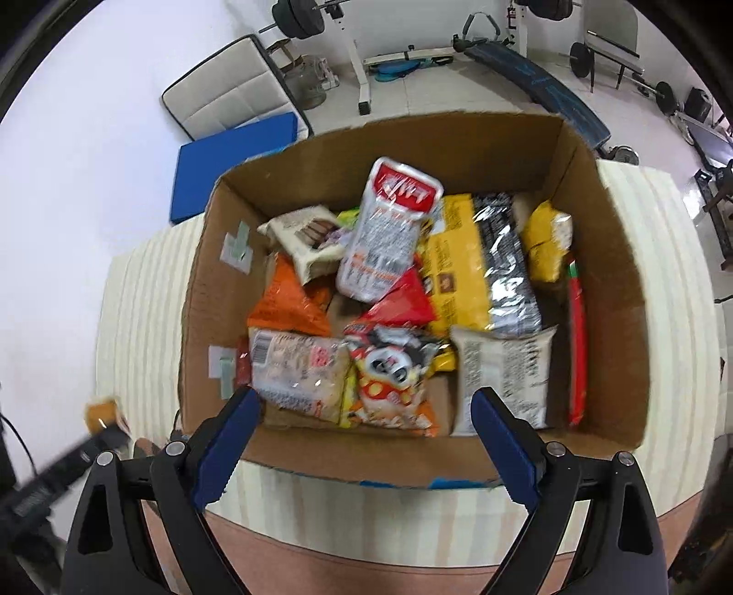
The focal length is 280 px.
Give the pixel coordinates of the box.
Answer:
[609, 284]

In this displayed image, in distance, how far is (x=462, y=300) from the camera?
0.218 metres

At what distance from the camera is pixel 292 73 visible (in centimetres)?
121.1

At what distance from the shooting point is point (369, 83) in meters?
1.350

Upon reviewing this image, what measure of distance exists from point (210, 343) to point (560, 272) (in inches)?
11.46

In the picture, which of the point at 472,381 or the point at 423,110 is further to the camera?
the point at 423,110

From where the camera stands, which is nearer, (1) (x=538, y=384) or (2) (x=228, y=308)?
(1) (x=538, y=384)

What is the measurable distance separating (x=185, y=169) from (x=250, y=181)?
0.738 m

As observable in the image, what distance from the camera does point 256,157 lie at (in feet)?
0.697

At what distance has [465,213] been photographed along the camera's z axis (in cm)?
23.2

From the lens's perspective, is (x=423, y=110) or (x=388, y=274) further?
(x=423, y=110)

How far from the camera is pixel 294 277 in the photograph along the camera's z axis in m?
0.243

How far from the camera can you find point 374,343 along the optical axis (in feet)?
0.714

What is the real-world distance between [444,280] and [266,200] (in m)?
0.194

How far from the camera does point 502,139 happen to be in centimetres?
17.8

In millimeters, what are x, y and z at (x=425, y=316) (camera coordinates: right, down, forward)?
(46, 4, 212)

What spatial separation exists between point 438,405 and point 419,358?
65 mm

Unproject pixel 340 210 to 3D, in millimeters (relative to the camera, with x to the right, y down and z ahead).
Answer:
(-26, -104, 281)
